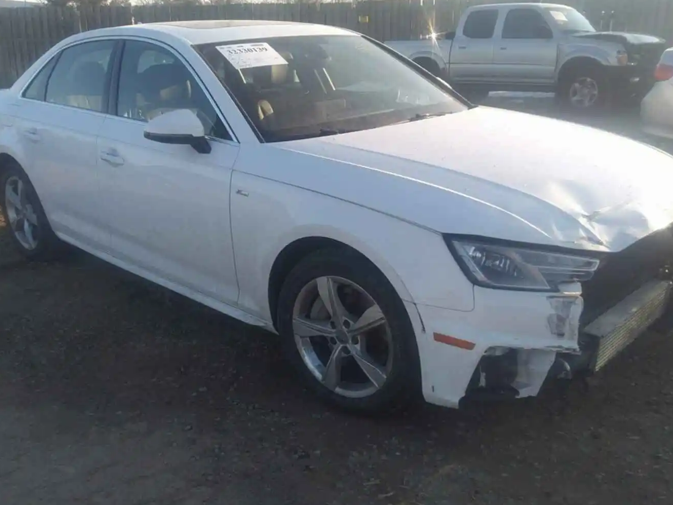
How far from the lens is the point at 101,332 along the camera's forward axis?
4.67m

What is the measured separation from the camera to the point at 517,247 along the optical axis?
9.89ft

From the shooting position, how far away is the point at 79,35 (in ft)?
18.0

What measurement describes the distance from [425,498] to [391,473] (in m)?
0.20

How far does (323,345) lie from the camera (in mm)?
3721

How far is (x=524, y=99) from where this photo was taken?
14.7 m

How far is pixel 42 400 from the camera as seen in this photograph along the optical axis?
12.8ft

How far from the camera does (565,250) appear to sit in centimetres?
302

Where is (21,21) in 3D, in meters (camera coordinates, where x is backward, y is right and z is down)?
(-20.42, -7.96, -5.83)

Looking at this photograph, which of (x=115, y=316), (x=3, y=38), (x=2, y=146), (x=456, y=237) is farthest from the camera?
(x=3, y=38)

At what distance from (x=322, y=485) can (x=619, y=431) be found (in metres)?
1.31

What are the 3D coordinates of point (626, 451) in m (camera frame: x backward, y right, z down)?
(-3.29, 1.19, 0.81)

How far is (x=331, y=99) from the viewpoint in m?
4.31

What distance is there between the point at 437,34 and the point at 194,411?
43.4ft

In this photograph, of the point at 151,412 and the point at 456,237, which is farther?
the point at 151,412

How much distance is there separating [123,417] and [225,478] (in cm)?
75

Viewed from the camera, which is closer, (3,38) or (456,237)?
(456,237)

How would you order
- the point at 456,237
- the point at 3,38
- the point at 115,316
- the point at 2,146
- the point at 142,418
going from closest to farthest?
the point at 456,237
the point at 142,418
the point at 115,316
the point at 2,146
the point at 3,38

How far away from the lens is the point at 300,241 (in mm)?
3564

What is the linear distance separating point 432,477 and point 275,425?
30.7 inches

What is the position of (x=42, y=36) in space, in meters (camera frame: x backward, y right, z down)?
(-20.62, -7.50, -5.49)

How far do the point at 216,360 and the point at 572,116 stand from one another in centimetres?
967

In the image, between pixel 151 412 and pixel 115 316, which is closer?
pixel 151 412
